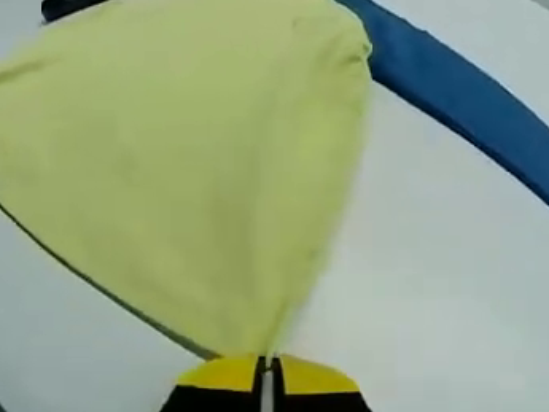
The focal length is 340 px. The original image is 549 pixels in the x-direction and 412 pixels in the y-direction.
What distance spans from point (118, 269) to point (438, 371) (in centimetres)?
15.9

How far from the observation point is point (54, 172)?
18.0 centimetres

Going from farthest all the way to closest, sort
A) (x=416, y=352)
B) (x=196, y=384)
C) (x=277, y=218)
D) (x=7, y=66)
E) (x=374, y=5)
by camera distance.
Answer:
(x=374, y=5) > (x=7, y=66) > (x=277, y=218) > (x=416, y=352) > (x=196, y=384)

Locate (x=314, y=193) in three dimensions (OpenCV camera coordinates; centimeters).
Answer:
(2.1, -0.7, 17.6)

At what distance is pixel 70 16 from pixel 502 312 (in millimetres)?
527

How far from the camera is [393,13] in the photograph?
319 mm

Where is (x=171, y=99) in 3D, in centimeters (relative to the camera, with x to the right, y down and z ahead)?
(-7.0, -7.3, 21.4)

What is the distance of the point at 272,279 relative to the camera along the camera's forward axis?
145 millimetres

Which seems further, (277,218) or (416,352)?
(277,218)

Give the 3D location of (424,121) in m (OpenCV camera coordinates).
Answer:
(0.110, -0.061, 0.223)

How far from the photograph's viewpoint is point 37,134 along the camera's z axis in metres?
0.198

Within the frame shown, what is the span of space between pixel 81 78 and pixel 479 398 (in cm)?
34.4

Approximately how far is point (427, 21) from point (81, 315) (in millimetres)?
446

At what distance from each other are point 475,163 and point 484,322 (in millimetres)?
113

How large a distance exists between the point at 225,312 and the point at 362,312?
62 mm

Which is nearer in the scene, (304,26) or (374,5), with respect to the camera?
(304,26)

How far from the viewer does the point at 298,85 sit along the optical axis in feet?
0.728

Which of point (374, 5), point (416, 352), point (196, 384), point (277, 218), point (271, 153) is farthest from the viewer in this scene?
point (374, 5)

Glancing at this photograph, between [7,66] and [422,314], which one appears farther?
[7,66]

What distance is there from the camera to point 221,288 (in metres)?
0.142

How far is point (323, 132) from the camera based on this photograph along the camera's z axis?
20.1 centimetres

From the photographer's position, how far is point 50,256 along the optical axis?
151 millimetres

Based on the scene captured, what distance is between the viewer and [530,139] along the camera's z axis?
22.0 centimetres
